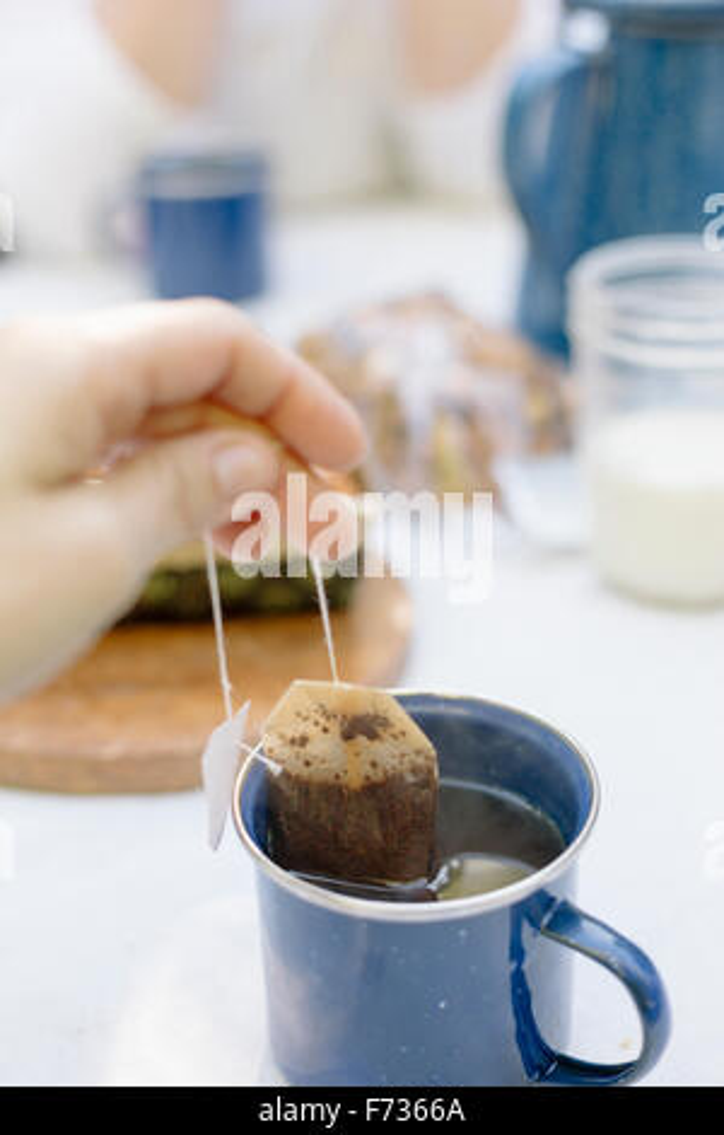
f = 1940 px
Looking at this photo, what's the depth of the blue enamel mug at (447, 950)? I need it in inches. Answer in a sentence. The camera is separated from the blue enamel mug at (447, 950) by 17.0 inches.
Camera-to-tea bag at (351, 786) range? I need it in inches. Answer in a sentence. In camera coordinates, the tea bag at (351, 786) has a depth of 17.9 inches.
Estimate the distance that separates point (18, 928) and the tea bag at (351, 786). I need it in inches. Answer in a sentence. The estimated distance from the tea bag at (351, 786) to point (18, 928) is 5.1 inches.
